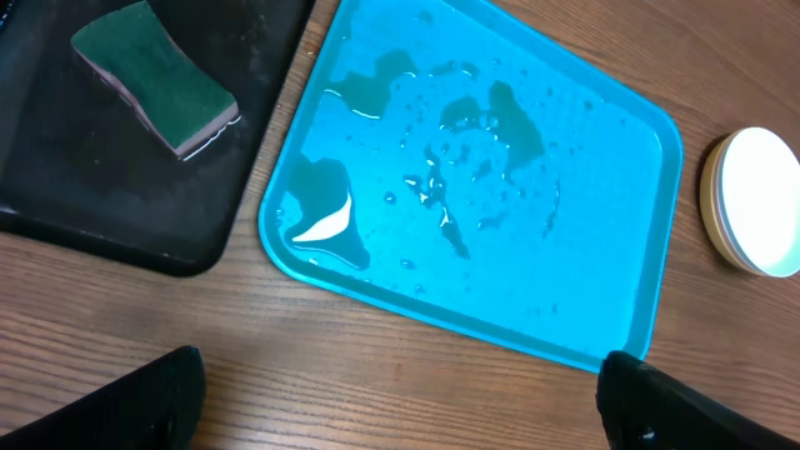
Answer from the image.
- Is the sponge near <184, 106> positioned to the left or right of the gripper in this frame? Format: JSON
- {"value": "left"}
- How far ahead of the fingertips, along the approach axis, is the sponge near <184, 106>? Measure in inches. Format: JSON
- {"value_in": 8.3}
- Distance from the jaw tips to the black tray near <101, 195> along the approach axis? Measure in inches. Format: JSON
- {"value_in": 7.3}
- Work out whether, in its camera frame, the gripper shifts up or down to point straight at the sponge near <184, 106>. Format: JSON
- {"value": "up"}
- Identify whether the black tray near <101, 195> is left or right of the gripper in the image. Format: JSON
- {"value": "left"}
